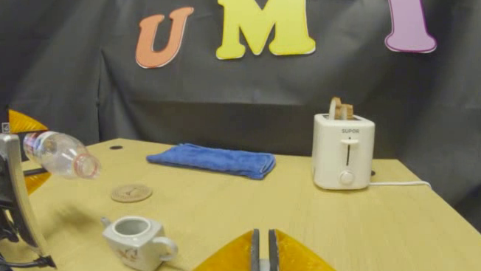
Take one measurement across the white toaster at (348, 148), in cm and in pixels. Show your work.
Actual size: about 12.8 cm
Opposite edges: (312, 146), (372, 150)
Apparent size = sqrt((372 - 312)^2 + (150 - 146)^2) = 60 px
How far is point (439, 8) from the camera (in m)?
0.469
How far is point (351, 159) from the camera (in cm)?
45.6
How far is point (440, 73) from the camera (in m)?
0.524
